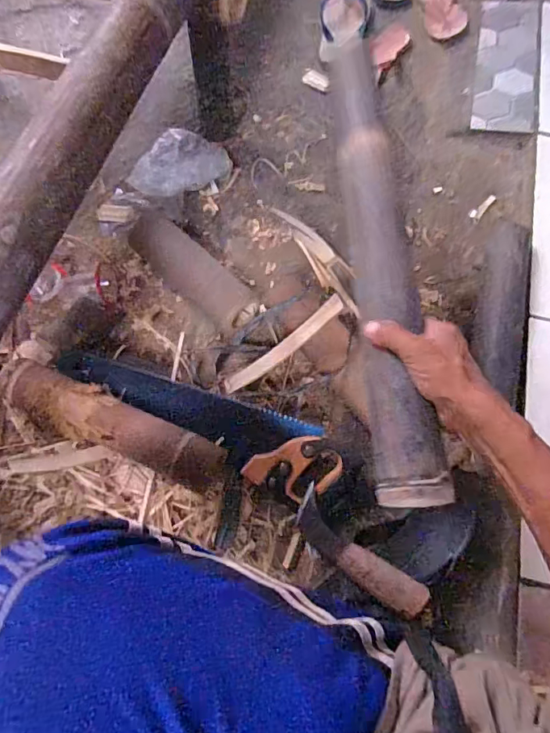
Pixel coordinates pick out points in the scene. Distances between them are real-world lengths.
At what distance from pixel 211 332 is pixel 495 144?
2.175 feet

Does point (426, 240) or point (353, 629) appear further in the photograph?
point (426, 240)

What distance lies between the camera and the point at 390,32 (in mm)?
1063

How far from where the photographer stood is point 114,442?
0.644 metres

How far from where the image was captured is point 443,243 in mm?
879

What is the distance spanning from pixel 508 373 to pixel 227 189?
584 millimetres

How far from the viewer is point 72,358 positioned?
679 millimetres

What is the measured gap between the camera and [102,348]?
70.5cm

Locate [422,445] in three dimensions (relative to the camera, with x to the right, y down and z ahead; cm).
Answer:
(13.2, 7.1, 43.4)

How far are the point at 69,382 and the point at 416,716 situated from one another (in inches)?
21.87

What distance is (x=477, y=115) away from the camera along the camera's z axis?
38.17 inches

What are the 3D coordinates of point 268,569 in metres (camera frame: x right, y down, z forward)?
(-0.010, 0.284, 0.665)

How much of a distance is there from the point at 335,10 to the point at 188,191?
0.554 m

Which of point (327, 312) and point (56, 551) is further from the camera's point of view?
point (327, 312)

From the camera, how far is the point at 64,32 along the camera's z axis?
1.152 m

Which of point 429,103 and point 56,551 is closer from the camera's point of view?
point 56,551

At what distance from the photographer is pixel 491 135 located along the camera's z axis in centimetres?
95.8

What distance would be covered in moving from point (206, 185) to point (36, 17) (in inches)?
25.55

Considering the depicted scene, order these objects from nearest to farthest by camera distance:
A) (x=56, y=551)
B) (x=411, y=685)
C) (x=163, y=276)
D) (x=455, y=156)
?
(x=56, y=551) → (x=411, y=685) → (x=163, y=276) → (x=455, y=156)

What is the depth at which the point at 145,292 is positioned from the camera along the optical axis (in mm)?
828

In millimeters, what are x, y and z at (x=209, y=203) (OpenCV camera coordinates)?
(-123, -301, 899)

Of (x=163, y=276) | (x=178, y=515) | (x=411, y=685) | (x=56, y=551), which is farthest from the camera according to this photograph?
(x=163, y=276)

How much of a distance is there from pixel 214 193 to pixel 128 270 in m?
0.220
